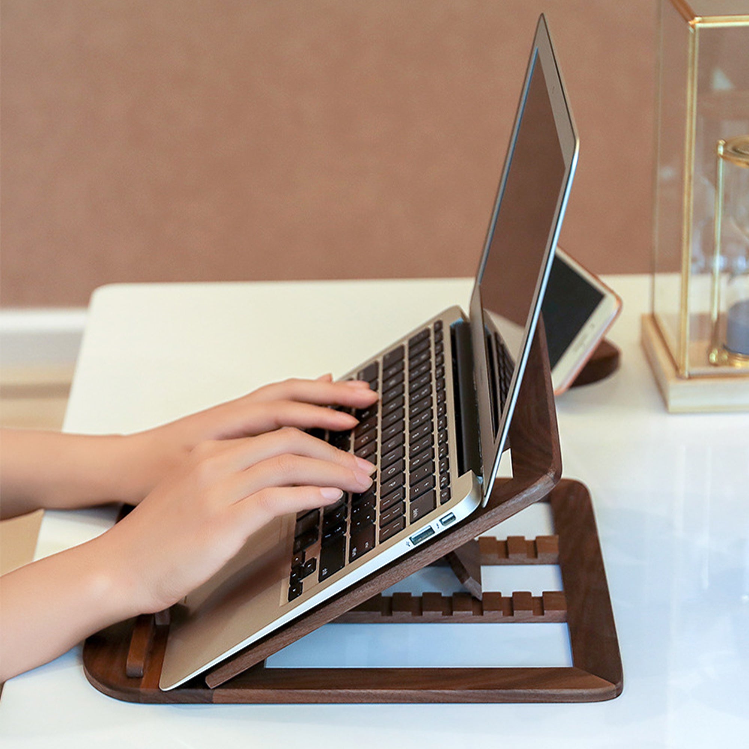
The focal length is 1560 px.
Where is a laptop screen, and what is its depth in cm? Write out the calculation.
Location: (519, 251)
Endpoints: (485, 494), (541, 22)
Apparent span = √((541 − 485)² + (494 − 22)²) = 475 px
Actual span ≈ 26.0 cm
Distance from the camera = focal length × actual span / apparent span = 1560 × 26.0 / 475 = 85.4 cm
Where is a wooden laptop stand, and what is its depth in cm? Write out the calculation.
Location: (364, 603)
Endpoints: (113, 696), (596, 543)
Apparent span = √((596 − 113)² + (696 − 543)²) = 507 px
Actual span ≈ 26.3 cm
Distance from the camera = focal length × actual span / apparent span = 1560 × 26.3 / 507 = 80.9 cm
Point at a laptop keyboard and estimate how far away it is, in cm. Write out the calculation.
Location: (396, 462)
Endpoints: (293, 599), (441, 323)
Apparent span = √((441 − 293)² + (599 − 323)²) = 313 px
Actual span ≈ 17.0 cm
Distance from the camera = focal length × actual span / apparent span = 1560 × 17.0 / 313 = 84.7 cm
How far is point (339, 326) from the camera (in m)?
1.188
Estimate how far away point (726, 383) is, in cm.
103.8
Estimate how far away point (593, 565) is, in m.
0.883
